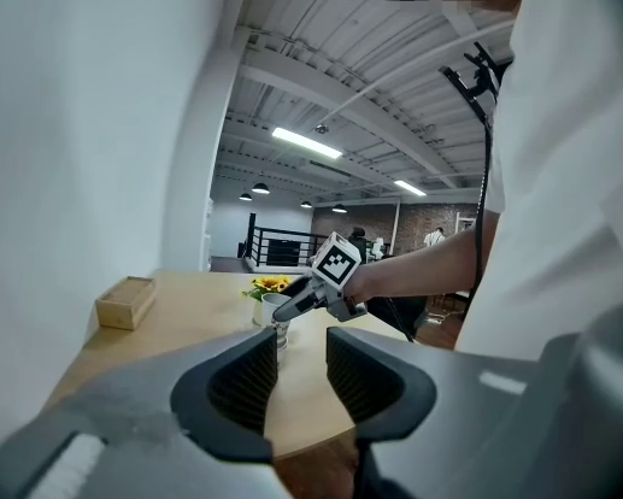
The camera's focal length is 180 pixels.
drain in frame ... no
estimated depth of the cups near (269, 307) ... 342mm
